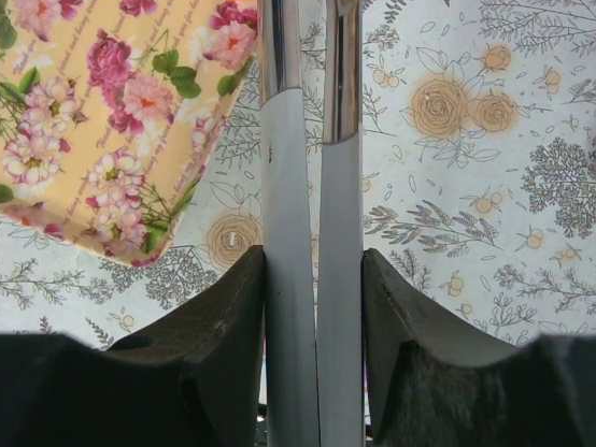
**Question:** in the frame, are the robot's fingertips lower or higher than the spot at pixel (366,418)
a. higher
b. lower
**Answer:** a

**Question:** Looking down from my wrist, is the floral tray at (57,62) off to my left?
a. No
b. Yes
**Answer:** b

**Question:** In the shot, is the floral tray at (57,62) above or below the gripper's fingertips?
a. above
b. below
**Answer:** a

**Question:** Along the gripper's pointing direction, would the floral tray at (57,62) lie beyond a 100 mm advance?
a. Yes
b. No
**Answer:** a

